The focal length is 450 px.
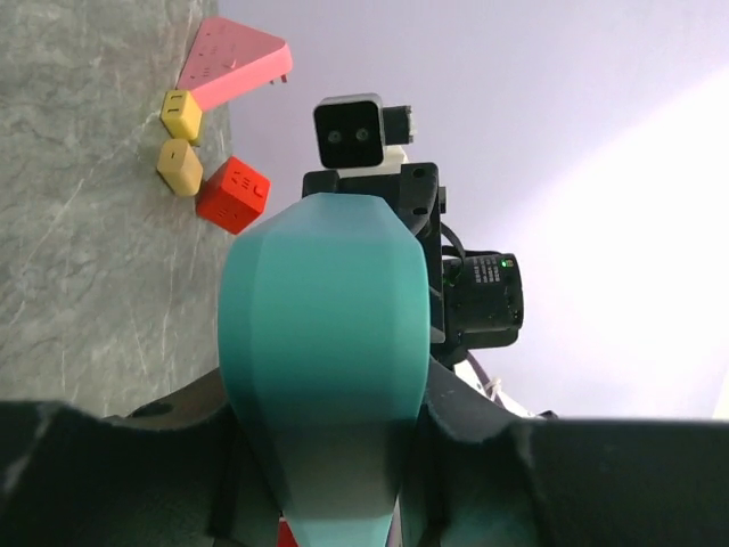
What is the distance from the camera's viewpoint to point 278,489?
0.068 m

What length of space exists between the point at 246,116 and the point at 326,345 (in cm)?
67.4

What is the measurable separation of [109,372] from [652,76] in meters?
0.760

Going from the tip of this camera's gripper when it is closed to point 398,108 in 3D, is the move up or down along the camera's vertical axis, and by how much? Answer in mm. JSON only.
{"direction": "up", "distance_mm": 122}

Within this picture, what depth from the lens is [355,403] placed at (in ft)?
0.234

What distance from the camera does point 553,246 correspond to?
2.307 ft

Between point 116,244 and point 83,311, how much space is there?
6.9 cm

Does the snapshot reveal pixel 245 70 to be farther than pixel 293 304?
Yes

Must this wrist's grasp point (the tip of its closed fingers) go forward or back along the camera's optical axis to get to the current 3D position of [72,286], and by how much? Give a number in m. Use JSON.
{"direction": "forward", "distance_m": 0.177}

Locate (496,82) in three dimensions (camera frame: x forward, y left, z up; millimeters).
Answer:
(638, -192, 279)

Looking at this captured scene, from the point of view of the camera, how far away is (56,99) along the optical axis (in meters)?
0.312

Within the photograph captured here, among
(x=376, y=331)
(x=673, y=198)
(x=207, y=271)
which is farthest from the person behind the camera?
(x=673, y=198)

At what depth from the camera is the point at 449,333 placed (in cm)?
32.4

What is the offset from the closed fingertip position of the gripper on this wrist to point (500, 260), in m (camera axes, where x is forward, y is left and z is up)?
(0.165, -0.103, 0.029)

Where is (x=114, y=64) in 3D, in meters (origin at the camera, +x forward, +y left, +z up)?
(0.377, 0.212, 0.181)

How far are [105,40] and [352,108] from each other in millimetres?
246

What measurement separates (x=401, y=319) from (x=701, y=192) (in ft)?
2.586

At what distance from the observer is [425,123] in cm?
66.0

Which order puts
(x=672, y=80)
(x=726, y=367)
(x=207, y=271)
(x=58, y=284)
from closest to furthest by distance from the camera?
1. (x=58, y=284)
2. (x=207, y=271)
3. (x=672, y=80)
4. (x=726, y=367)

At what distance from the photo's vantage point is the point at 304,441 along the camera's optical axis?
7.6cm

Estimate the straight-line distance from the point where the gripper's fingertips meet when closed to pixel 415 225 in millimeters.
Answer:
84

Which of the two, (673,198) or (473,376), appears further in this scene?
(673,198)

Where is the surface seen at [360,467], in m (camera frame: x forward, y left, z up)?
(0.082, 0.000, -0.035)

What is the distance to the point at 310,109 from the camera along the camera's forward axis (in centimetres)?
66.3

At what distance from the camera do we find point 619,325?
2.418ft

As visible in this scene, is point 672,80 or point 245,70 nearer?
point 245,70

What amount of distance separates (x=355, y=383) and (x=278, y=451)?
16mm
